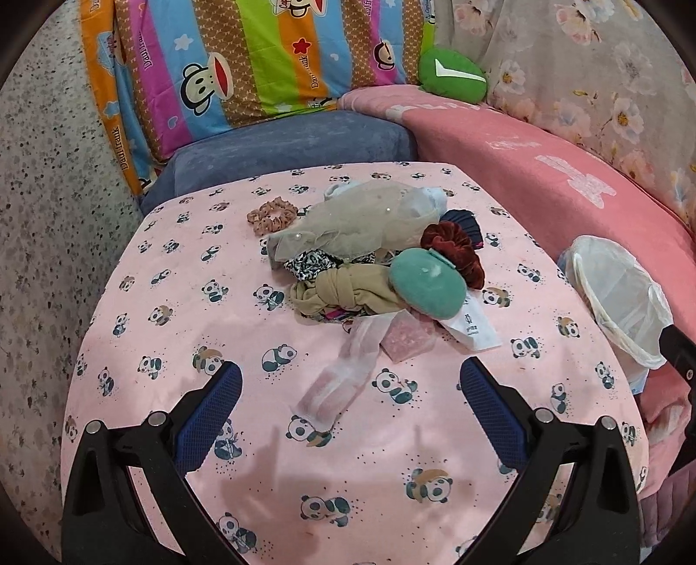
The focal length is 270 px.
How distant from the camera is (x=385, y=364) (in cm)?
22.1

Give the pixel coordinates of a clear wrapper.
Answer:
[337, 378]

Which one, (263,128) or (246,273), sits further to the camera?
(263,128)

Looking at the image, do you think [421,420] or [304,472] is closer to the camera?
[304,472]

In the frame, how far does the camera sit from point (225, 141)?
0.692 metres

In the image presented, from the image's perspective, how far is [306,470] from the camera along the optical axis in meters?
0.159

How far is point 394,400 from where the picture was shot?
198 millimetres

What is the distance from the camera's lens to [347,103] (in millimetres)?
924

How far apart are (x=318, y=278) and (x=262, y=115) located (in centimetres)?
89.4

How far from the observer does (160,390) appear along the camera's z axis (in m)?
0.195

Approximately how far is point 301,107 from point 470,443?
1.123m

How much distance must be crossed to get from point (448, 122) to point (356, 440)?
31.27 inches

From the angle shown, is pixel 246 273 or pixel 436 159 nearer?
pixel 246 273

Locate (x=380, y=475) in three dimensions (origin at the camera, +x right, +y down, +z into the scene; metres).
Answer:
(0.023, 0.139, 0.156)

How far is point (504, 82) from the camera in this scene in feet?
2.702

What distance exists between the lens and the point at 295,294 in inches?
9.24

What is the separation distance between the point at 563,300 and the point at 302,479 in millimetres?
339

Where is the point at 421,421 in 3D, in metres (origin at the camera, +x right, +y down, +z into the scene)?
(0.057, 0.109, 0.184)
